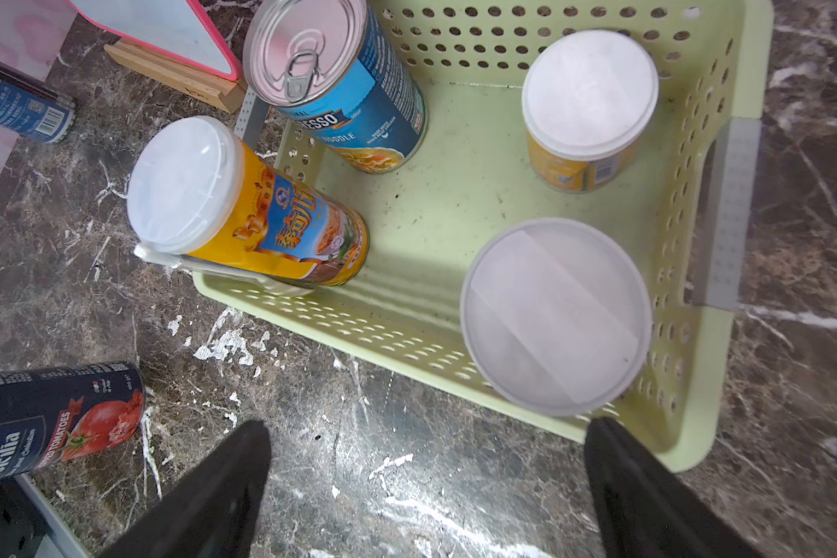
### How far sideways, vertically and forward or back is the pale green basket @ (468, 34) from the tool tip? Answer in a sentence.
It's 29mm right, 88mm up and 217mm forward.

### Which way is the dark can @ (12, 421) from the fingertips, left or right, and how far? Tell me briefly.
Maybe 295mm left.

### distance camera the dark can @ (12, 421)
Tell me briefly.
About 262mm from the camera.

